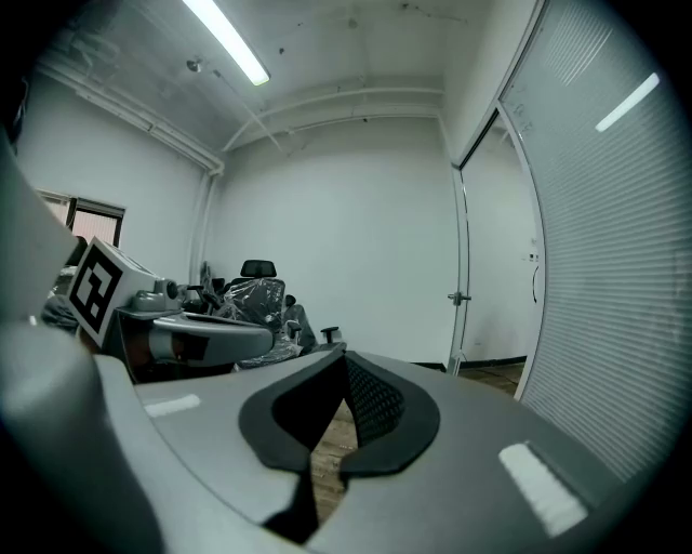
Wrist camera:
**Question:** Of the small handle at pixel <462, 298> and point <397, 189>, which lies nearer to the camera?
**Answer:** the small handle at pixel <462, 298>

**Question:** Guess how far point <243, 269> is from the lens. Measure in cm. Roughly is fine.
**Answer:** about 131 cm

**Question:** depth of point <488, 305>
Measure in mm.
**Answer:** about 1292 mm

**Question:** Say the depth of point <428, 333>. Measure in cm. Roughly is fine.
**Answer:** about 157 cm

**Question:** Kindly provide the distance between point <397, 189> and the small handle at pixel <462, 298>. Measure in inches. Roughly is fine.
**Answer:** about 57 in

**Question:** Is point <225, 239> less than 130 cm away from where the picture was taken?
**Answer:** no

